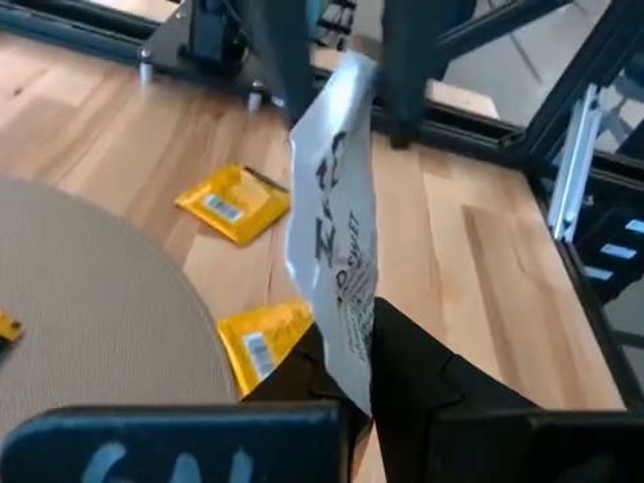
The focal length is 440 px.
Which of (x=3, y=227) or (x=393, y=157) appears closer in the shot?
(x=3, y=227)

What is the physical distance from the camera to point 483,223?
1.362 feet

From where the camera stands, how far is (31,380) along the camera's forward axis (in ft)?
0.714

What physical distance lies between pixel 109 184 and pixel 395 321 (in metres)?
0.299

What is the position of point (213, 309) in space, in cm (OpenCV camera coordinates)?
(-6.8, 4.3, 27.3)

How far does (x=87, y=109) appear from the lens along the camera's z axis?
38.3 centimetres

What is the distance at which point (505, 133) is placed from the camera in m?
0.526

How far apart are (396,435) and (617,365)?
0.336 metres

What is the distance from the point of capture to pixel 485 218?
42.1 centimetres

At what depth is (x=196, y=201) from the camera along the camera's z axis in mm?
330

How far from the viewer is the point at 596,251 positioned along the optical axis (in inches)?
23.12

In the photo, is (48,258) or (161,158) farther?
(161,158)

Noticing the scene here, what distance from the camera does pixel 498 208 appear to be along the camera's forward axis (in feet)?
1.440

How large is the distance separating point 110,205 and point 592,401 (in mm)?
367

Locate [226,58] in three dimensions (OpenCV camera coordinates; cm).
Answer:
(-9.8, -18.6, 44.4)

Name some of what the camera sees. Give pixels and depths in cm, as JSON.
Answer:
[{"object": "round grey mat", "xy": [31, 295], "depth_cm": 24.9}]

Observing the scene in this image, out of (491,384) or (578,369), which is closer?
(491,384)

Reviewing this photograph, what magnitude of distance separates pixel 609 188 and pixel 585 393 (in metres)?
0.341
